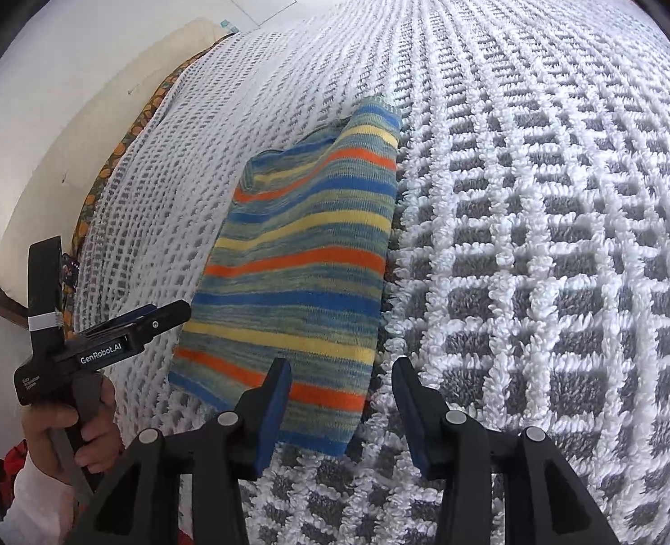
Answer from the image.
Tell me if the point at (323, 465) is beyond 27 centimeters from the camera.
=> No
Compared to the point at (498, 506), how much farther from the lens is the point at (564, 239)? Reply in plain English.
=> Around 3.7 centimeters deeper.
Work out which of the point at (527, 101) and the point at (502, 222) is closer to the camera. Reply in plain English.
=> The closer one is the point at (502, 222).
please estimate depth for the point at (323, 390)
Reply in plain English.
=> I'd estimate 13.5 centimeters.
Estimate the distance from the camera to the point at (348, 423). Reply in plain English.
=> Estimated at 12.7 centimeters.
